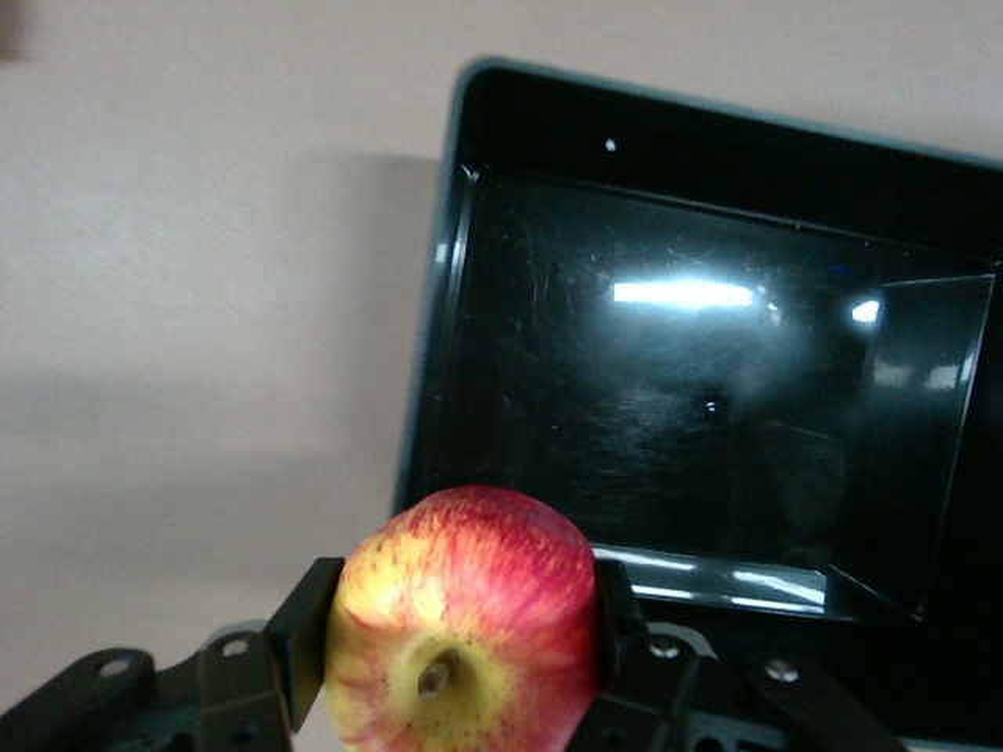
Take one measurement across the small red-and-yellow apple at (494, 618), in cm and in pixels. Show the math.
Actual span ≈ 5.8 cm
Edges: (329, 618), (597, 618)
Span in pixels = 597 - 329 = 268 px
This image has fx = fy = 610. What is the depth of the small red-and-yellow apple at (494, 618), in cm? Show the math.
Depth = focal length · actual span / span in pixels = 610 · 5.8 / 268 = 13.2 cm
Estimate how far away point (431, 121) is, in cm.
31.3
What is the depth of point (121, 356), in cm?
31.1
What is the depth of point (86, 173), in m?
0.303
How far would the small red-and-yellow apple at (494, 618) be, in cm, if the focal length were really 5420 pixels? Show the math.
Depth = focal length · actual span / span in pixels = 5420 · 5.8 / 268 = 117.3 cm
